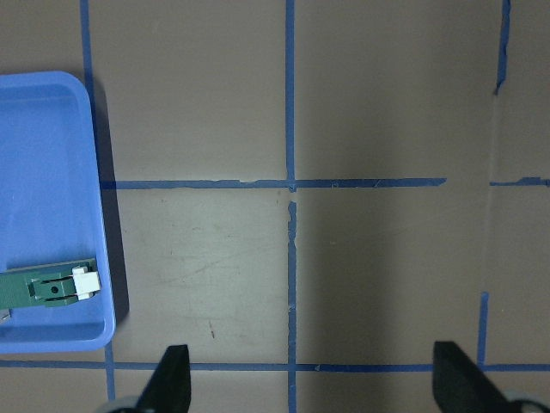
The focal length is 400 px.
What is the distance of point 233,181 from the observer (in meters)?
0.48

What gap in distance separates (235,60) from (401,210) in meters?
0.27

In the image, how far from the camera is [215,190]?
487 mm

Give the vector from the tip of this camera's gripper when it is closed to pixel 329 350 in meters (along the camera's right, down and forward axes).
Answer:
(0.054, 0.128, 0.352)

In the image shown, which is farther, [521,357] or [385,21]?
[521,357]

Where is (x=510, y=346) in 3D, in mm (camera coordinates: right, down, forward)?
(294, 179, 504)

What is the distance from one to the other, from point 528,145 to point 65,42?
0.56m

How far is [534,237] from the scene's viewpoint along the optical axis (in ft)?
1.58

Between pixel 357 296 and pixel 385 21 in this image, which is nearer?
pixel 385 21

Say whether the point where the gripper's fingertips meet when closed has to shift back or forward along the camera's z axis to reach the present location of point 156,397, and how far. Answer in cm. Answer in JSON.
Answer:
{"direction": "back", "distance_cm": 4.9}

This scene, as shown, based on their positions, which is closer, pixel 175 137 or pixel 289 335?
pixel 175 137

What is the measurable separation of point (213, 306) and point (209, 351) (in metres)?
0.06

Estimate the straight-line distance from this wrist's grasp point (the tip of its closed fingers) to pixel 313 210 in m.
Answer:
0.33

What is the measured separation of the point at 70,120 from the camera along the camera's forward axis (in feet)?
1.57

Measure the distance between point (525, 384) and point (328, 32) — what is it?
19.91 inches

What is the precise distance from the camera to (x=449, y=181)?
0.48 meters

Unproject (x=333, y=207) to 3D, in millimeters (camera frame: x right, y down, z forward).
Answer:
(67, 2, 485)

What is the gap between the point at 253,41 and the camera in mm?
460

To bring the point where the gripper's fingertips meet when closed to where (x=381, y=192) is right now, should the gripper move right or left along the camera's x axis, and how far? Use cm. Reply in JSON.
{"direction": "right", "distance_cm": 11.3}

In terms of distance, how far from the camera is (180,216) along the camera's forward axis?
1.619 feet

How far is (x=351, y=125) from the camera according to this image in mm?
470

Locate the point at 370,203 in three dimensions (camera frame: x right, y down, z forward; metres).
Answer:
(0.112, -0.003, 0.483)

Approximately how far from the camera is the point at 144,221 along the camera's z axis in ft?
1.63

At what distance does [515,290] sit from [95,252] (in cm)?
52.6

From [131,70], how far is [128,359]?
14.46 inches
